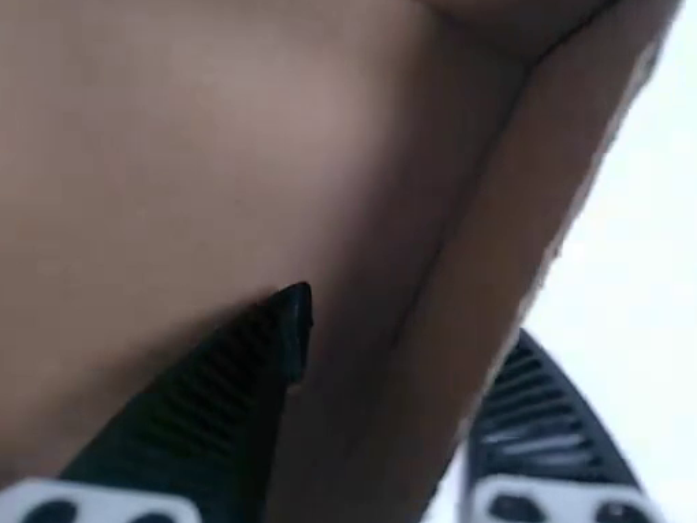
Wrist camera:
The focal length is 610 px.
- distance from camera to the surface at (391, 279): 13.4 centimetres
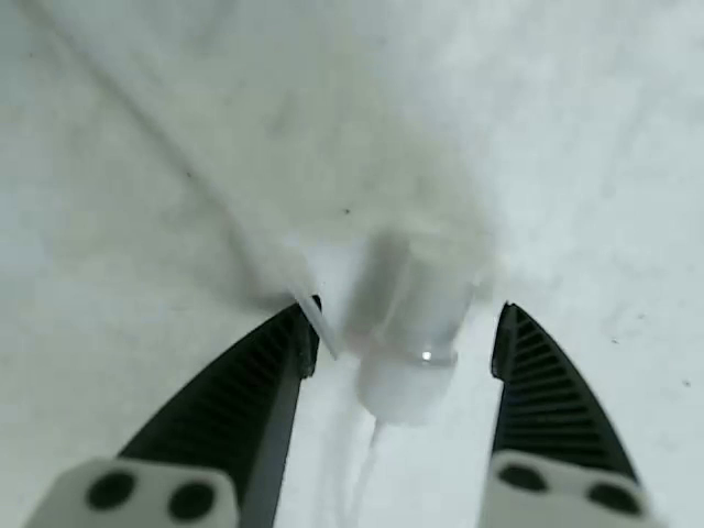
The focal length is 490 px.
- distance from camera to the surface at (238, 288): 12.1 centimetres
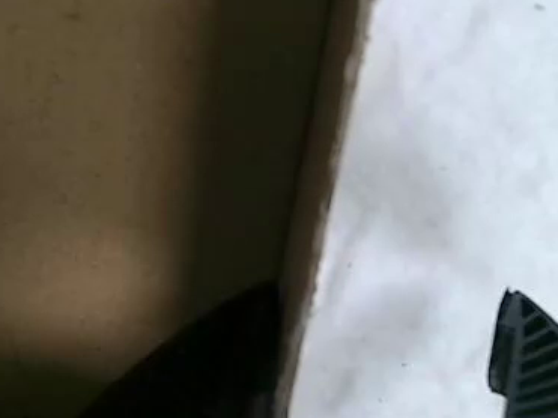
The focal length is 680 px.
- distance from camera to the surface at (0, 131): 13.4 centimetres
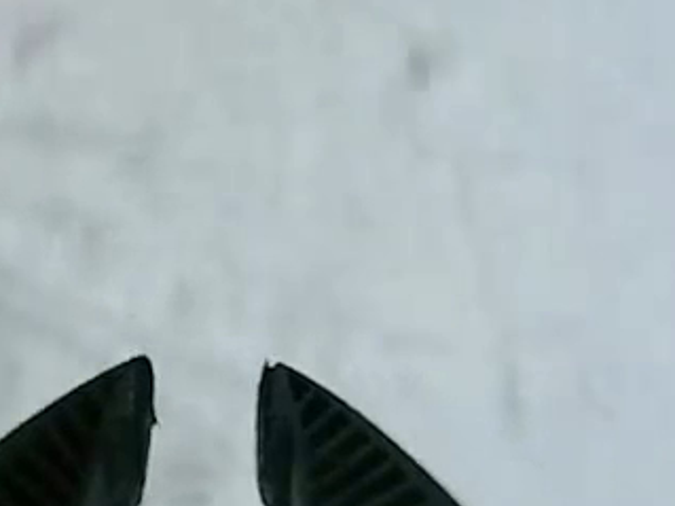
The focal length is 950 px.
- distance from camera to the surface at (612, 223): 24.6 centimetres
